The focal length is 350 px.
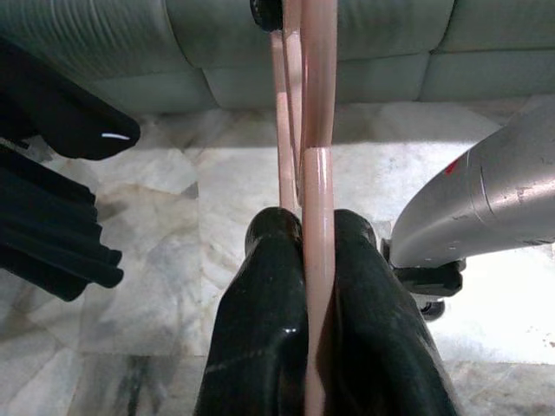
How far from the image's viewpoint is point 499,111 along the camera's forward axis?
0.964 metres

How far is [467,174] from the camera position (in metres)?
0.307

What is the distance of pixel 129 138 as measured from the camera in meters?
0.759

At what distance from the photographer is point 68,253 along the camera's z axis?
58.5cm

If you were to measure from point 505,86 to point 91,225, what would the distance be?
41.86 inches

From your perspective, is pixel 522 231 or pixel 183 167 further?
pixel 183 167

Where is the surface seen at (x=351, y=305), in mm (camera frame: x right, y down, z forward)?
(12, 17, 60)

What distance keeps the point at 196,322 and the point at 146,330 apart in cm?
11.9

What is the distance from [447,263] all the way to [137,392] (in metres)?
0.702

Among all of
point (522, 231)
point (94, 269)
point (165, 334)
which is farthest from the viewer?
point (165, 334)

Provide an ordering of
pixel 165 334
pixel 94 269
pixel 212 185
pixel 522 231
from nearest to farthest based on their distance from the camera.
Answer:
pixel 522 231
pixel 94 269
pixel 165 334
pixel 212 185

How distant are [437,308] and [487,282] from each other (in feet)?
0.448

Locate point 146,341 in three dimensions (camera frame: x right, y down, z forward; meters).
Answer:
(-0.313, 0.308, 0.810)

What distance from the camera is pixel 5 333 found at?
0.872 metres

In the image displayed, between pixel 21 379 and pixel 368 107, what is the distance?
1.133 m

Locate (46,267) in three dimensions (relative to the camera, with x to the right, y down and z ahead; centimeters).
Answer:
(-39.8, 10.1, 59.1)

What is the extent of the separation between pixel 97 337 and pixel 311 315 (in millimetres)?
932

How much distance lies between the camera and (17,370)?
83.2 cm

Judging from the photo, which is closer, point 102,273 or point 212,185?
point 102,273

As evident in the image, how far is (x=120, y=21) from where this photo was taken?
713 mm

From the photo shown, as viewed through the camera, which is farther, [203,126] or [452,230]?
[203,126]

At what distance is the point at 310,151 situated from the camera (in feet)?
0.235

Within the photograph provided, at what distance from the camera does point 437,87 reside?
933mm
